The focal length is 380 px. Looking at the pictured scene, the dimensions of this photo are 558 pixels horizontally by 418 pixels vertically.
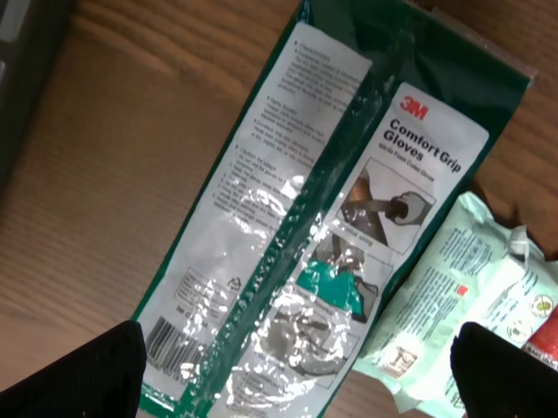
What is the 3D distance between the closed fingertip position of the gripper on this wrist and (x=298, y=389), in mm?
159

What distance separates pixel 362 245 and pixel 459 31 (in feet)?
0.447

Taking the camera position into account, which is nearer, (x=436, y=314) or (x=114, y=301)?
(x=436, y=314)

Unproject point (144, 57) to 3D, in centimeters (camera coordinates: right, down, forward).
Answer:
(-8.2, -9.3, 23.3)

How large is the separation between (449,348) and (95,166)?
243 millimetres

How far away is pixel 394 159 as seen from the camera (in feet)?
0.688

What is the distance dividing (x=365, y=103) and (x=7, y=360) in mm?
293

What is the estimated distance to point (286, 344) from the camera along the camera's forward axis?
0.230 metres

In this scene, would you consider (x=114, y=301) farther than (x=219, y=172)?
Yes

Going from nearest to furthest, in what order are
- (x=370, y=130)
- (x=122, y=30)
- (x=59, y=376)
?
1. (x=59, y=376)
2. (x=370, y=130)
3. (x=122, y=30)

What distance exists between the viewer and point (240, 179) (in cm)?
22.5

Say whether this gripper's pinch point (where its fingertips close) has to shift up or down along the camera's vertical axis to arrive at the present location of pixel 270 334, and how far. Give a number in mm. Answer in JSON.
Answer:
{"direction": "down", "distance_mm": 43}

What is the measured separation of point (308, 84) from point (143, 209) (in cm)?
12.9

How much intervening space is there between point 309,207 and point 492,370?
0.149 metres

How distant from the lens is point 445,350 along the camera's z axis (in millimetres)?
215

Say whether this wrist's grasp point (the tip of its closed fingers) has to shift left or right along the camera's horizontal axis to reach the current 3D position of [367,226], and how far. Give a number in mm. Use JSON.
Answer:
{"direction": "right", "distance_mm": 48}

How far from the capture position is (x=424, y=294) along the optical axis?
8.42 inches

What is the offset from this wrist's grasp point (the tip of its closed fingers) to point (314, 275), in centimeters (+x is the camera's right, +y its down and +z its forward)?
(1.8, 0.5, 12.7)

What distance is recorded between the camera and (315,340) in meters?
0.227

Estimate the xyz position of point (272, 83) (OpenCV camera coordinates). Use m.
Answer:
(-0.003, -0.073, 0.220)

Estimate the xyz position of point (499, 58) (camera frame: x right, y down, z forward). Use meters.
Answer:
(0.128, -0.088, 0.213)

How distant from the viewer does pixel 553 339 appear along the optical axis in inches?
8.05

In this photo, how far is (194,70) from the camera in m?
0.231

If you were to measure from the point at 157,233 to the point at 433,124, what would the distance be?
180 mm

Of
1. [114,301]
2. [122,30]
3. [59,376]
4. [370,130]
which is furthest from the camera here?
[114,301]

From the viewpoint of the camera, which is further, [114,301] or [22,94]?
[114,301]

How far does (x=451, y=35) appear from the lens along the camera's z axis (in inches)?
8.33
